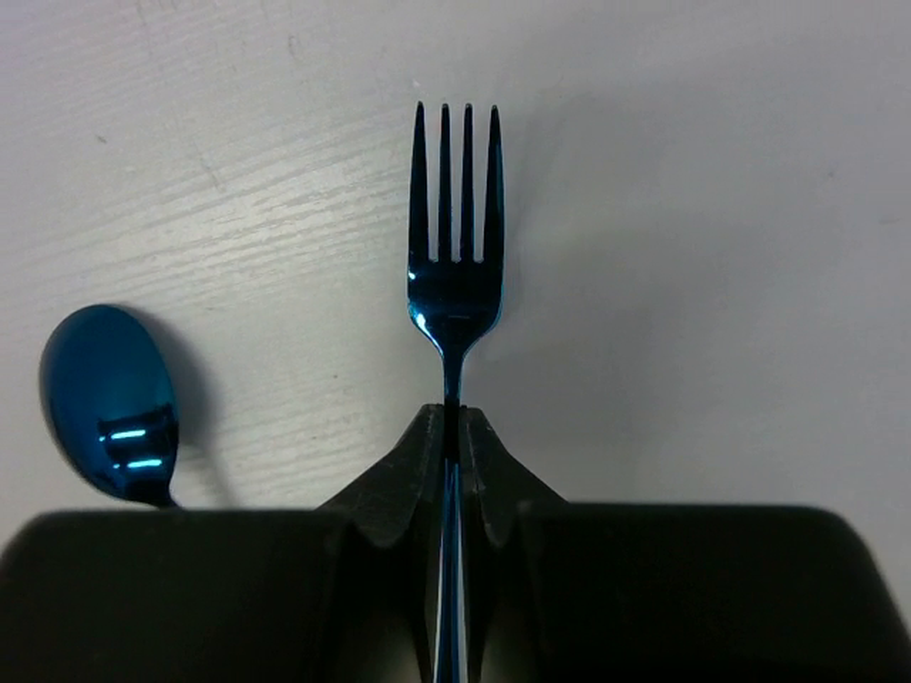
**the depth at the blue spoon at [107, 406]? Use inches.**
About 6.0 in from the camera.

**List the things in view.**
Fork, spoon, gripper, pale surface

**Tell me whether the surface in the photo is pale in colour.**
Yes, the surface is pale.

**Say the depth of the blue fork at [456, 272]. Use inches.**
About 5.4 in.

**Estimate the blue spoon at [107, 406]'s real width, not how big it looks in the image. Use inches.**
Something like 1.5 in.

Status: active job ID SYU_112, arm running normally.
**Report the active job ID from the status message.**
The active job ID is SYU_112.

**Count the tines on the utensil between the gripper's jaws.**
Four tines

